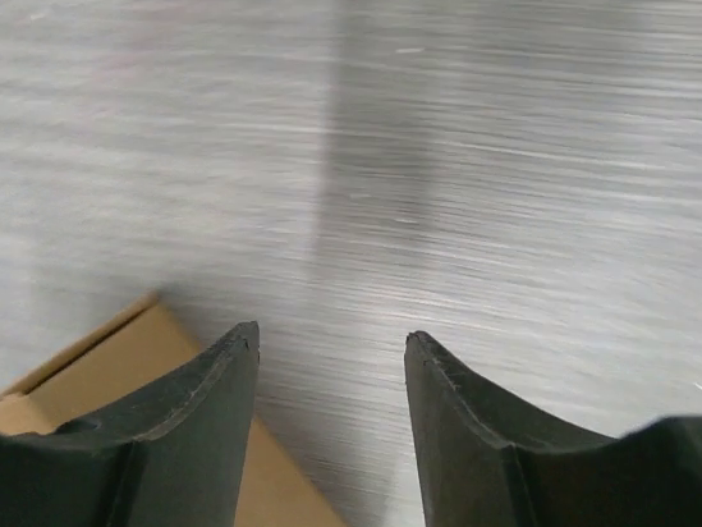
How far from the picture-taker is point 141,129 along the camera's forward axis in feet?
0.702

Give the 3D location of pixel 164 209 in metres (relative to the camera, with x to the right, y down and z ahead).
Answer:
(-0.084, -0.024, 0.223)

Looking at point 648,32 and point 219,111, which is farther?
point 219,111

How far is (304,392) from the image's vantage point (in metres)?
0.239

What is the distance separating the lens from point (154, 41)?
0.202m

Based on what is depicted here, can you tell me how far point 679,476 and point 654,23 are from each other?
0.183 meters

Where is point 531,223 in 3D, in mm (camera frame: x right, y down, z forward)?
(71, -16, 198)

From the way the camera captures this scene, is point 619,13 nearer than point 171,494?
No

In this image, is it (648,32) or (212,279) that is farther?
(212,279)

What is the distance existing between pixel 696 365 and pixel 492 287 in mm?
87

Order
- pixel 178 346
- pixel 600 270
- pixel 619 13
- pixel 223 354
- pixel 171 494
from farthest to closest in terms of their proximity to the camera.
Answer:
pixel 178 346 → pixel 600 270 → pixel 619 13 → pixel 223 354 → pixel 171 494

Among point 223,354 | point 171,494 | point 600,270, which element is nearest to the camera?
point 171,494

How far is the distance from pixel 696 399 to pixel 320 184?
7.07 inches

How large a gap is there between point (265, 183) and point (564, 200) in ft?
0.392

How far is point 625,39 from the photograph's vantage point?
6.86 inches

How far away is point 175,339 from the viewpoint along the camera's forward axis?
0.752ft

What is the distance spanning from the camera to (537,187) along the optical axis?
193mm

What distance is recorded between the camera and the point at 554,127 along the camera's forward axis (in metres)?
0.186

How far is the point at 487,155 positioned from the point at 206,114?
4.52 inches

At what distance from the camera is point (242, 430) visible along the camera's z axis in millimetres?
128

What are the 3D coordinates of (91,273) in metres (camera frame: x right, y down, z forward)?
(-0.127, 0.005, 0.240)

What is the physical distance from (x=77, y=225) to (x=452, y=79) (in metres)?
0.180

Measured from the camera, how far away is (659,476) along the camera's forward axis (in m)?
0.039
